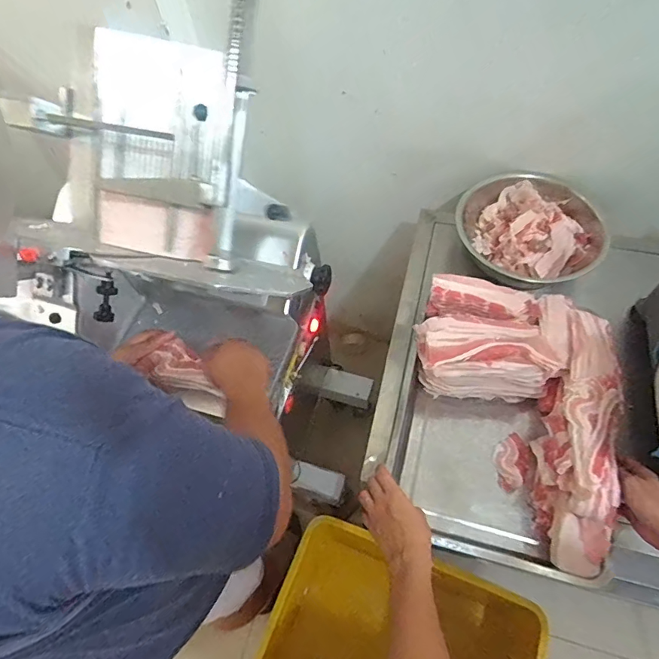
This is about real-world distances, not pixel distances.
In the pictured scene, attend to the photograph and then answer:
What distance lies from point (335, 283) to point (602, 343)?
88.5cm

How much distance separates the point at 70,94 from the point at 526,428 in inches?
38.90

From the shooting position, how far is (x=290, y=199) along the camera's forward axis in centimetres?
130.5

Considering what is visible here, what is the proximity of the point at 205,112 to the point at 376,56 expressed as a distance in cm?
38.7

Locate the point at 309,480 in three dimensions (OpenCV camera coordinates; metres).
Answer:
(-0.057, 0.442, 1.332)

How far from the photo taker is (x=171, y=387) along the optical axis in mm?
798

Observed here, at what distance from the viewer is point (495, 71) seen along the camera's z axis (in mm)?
1072

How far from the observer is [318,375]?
1508mm

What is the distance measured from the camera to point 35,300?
799mm

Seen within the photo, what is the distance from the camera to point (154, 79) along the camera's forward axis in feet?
2.508

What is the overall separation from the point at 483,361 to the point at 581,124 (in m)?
0.619

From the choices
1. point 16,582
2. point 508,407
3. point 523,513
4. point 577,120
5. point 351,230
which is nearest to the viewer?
point 16,582

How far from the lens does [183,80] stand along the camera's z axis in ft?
2.489

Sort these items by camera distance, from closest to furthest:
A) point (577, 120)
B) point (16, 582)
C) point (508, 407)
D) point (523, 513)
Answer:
point (16, 582)
point (523, 513)
point (508, 407)
point (577, 120)

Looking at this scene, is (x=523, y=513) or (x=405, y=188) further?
(x=405, y=188)

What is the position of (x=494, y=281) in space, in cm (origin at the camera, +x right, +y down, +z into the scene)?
(32.6, -9.5, 89.9)

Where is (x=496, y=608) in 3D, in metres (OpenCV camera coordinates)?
(0.372, 0.622, 1.014)

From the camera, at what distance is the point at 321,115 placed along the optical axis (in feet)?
3.518

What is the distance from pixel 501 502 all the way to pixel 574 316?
13.01 inches

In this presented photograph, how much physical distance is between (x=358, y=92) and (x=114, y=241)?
58.6 centimetres

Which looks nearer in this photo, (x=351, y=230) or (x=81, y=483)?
(x=81, y=483)

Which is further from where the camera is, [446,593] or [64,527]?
[446,593]

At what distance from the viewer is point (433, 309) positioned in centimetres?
83.9
